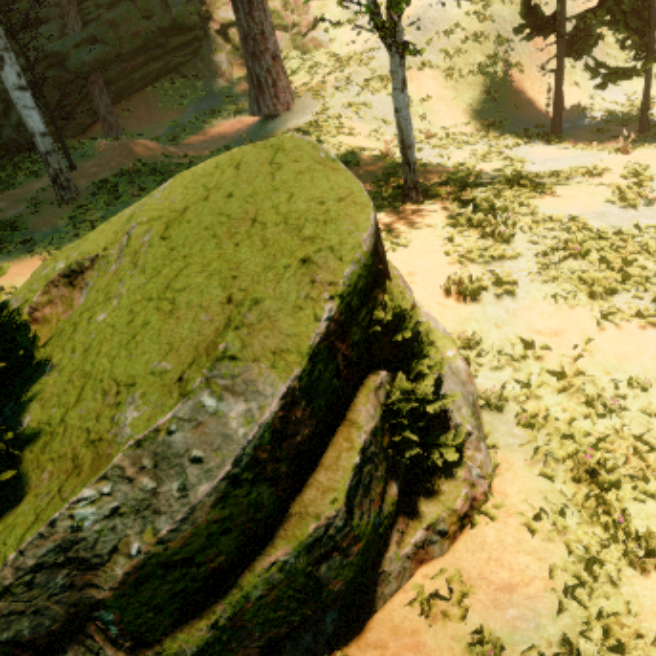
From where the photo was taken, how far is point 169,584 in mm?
5554

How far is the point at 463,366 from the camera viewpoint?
407 inches

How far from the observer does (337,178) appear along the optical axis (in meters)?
7.25

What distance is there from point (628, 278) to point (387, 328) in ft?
24.4

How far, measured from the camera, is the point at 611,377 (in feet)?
34.2

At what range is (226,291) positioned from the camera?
6.19 m

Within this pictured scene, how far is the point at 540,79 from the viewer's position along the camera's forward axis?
94.5 ft

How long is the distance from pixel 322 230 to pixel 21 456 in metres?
3.69

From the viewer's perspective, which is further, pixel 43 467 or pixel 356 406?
pixel 356 406

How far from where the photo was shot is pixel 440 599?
300 inches

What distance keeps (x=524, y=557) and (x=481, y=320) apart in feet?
15.5

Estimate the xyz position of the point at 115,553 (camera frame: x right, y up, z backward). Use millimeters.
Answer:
(-1783, -1920, -5306)

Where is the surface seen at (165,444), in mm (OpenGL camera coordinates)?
(-1359, -993, -5280)

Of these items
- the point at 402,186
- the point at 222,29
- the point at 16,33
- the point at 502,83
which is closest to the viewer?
the point at 402,186

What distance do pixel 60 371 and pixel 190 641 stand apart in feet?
9.94

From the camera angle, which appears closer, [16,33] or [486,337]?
[486,337]

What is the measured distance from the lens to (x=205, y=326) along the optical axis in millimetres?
5961

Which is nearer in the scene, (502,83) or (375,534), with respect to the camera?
(375,534)

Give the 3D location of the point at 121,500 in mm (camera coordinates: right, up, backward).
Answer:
(-1725, -1458, -5283)

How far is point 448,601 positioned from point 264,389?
161 inches

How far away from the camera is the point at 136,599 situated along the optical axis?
5517 millimetres

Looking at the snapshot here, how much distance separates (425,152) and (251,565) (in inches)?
769

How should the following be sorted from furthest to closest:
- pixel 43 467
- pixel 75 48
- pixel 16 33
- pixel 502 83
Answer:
1. pixel 75 48
2. pixel 502 83
3. pixel 16 33
4. pixel 43 467
